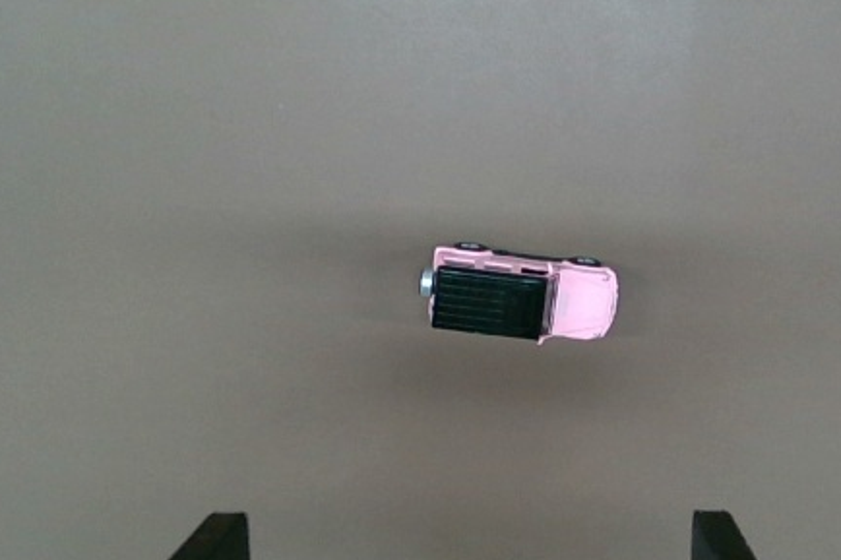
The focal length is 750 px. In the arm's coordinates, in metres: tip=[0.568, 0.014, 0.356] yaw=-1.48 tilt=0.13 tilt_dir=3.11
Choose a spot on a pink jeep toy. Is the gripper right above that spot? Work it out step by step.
Pink jeep toy: pixel (481, 291)
Going straight down, the gripper lands at: (512, 216)
Error right in the picture: about -0.020 m
Error up in the picture: about -0.038 m
Picture right, in the arm's axes = (cos(yaw), sin(yaw)) = (cos(-1.48), sin(-1.48)) = (0.091, -0.996)
Picture up, in the arm's axes = (-sin(yaw), cos(yaw)) = (0.996, 0.091)
Move = error right * picture right + error up * picture up = -0.020 * (0.091, -0.996) + (-0.038) * (0.996, 0.091) = (-0.040, 0.016) m
New position = tip + move = (0.568, 0.014) + (-0.040, 0.016) = (0.528, 0.030) m
Distance to move = sqrt((-0.040)^2 + 0.016^2) = 0.043 m
Lined up (within 0.02 m)? 0.043 >= 0.02, so no
